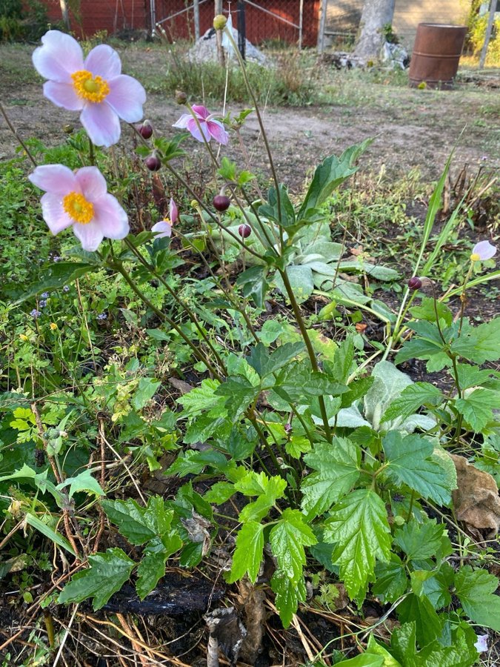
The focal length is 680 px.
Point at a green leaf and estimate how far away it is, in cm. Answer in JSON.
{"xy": [358, 538], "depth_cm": 46.5}
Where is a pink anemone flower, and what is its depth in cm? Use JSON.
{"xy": [89, 85], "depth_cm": 41.0}
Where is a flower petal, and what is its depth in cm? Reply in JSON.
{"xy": [58, 56], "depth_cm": 40.7}
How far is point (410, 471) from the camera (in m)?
0.481
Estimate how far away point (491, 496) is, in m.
0.641
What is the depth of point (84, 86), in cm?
41.2
